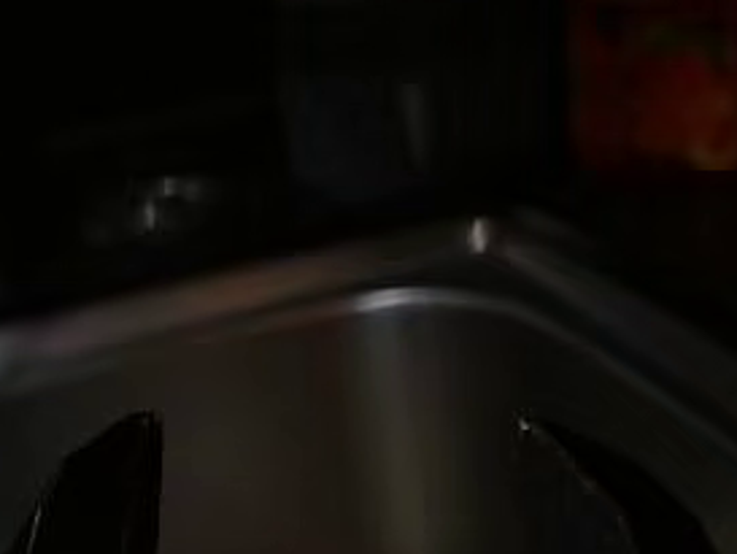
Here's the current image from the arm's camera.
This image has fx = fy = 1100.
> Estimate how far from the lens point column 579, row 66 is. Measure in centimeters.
51.3 cm
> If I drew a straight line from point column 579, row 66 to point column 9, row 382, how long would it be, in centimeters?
29.6 cm
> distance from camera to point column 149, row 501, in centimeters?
9.3 cm
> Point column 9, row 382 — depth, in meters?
0.475 m
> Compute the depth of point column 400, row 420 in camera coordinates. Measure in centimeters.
51.6 cm
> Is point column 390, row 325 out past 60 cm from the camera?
no
